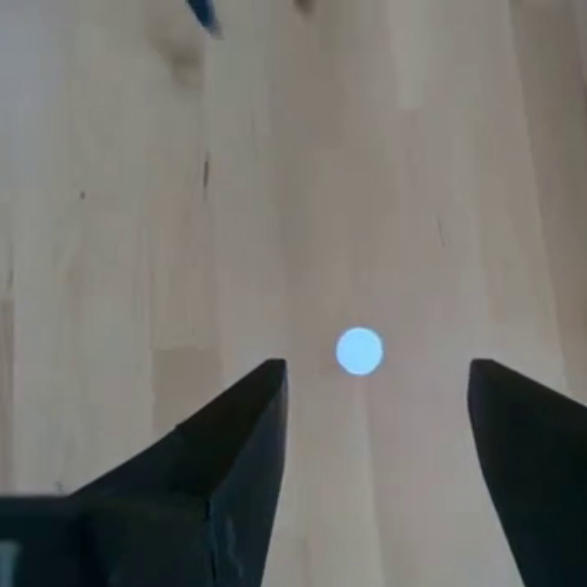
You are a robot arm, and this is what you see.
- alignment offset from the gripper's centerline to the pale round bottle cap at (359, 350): 0.6 in right, 4.4 in down
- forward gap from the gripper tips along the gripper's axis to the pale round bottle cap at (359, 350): 9.7 in
